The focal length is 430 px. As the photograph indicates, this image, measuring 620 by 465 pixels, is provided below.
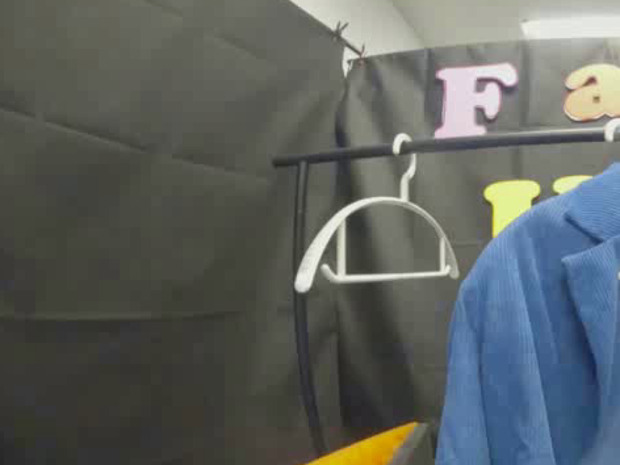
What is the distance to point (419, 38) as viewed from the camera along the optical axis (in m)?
2.83

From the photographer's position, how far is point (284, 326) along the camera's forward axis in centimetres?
130.5

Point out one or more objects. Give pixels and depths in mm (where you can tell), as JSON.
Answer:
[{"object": "black rail", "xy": [598, 137], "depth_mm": 400}, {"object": "blue corduroy jacket", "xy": [558, 377], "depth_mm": 334}, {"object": "empty white hanger", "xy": [375, 239]}]

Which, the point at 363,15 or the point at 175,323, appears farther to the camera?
the point at 363,15

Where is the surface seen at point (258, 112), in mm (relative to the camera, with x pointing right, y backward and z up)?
(-191, -1294, 410)

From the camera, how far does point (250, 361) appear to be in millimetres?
1188

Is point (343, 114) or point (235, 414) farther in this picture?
point (343, 114)

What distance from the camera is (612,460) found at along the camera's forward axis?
33.4 centimetres

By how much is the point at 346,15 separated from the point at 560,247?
81.85 inches

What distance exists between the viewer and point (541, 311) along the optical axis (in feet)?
1.09

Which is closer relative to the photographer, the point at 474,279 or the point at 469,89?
the point at 474,279

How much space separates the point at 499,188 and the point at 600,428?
0.94 meters

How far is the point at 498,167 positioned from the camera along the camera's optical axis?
3.824 feet

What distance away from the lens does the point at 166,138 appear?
1.04 meters

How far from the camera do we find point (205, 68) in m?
1.12

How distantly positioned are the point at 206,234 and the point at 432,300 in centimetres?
66.1

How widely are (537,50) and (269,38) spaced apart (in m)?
0.96

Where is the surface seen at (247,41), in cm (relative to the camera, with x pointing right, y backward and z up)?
(-26.6, -123.8, 65.8)
